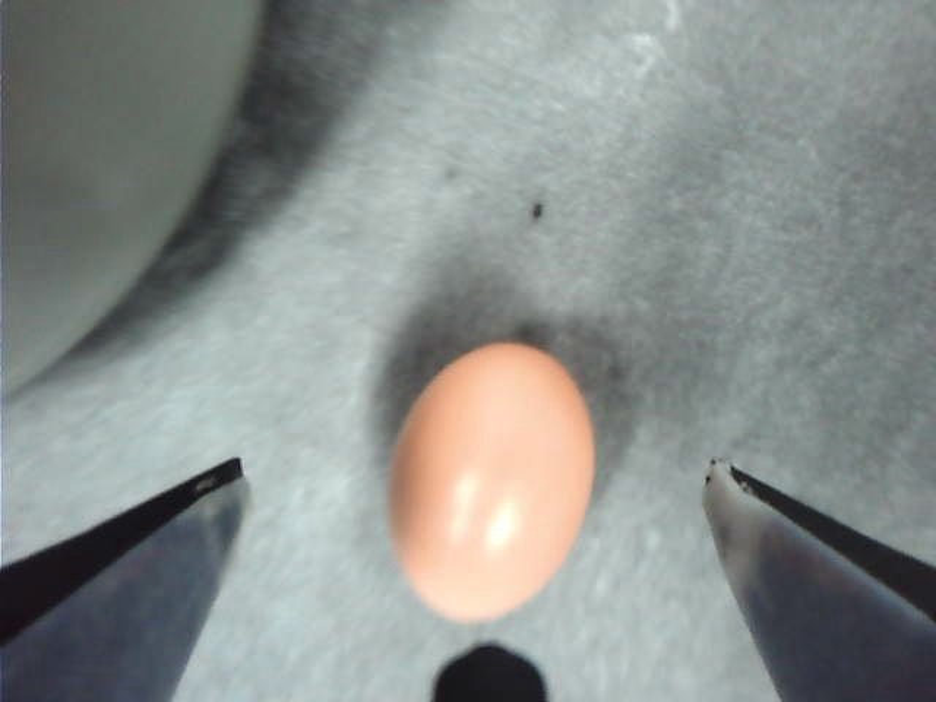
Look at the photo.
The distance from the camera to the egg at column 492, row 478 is 13 cm.
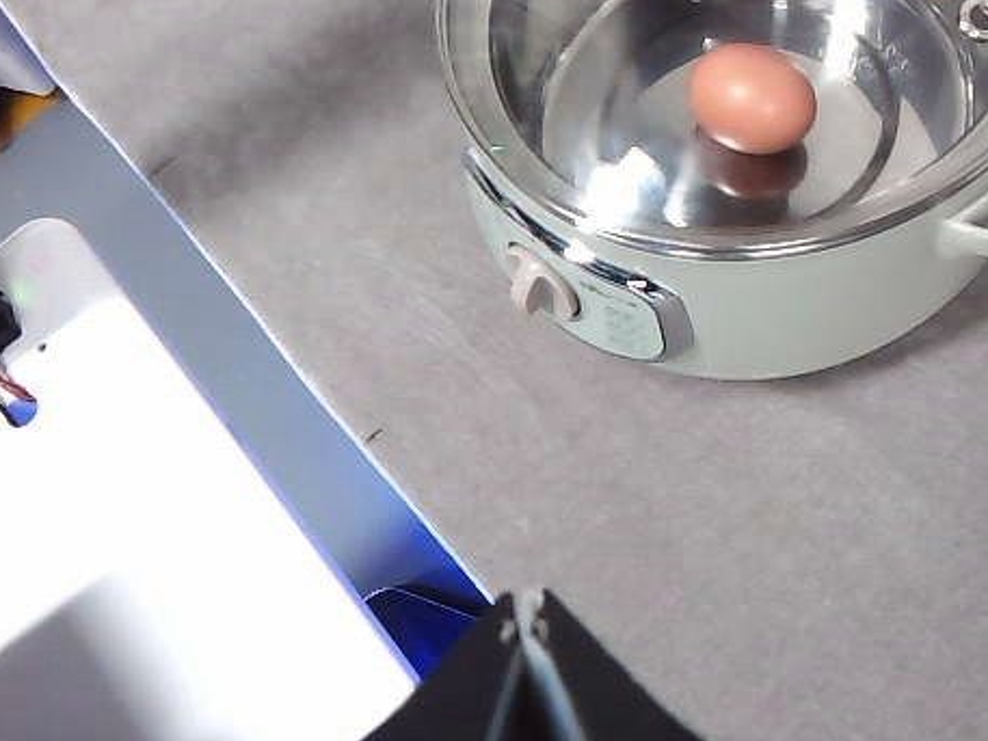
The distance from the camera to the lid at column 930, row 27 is 42 cm.
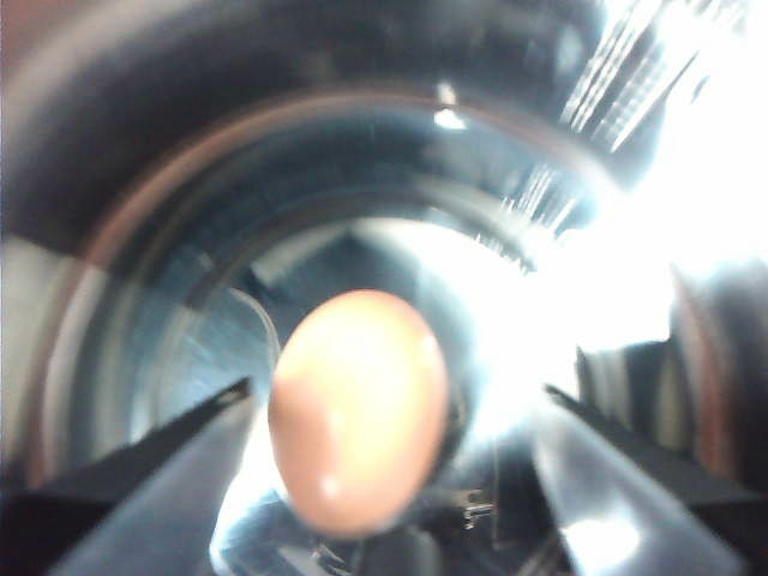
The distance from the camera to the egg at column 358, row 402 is 12 cm.
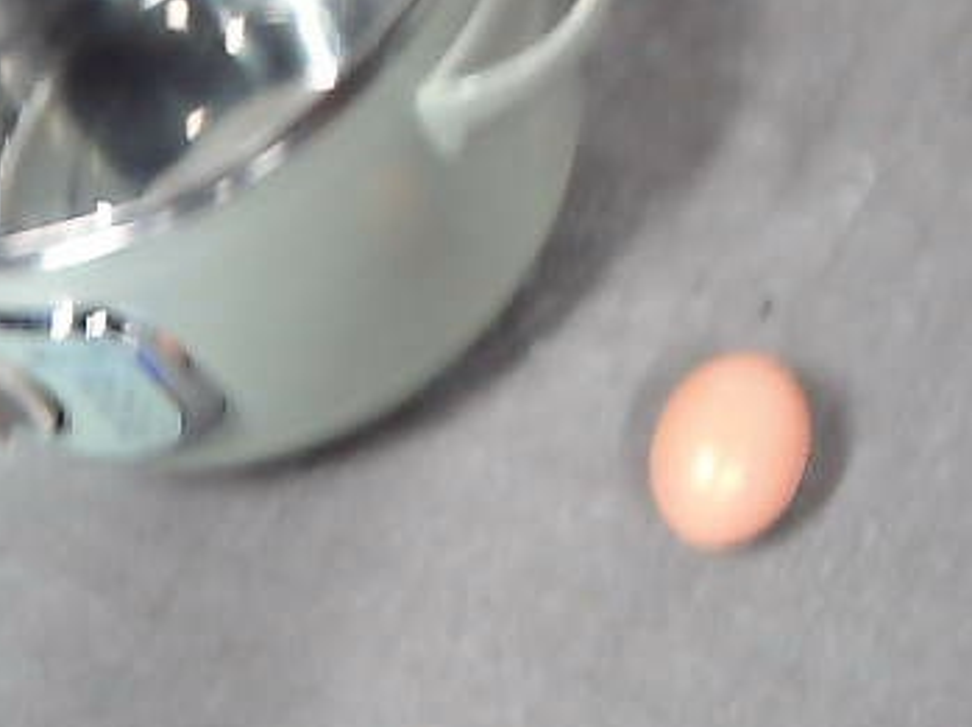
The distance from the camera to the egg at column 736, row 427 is 35 cm.
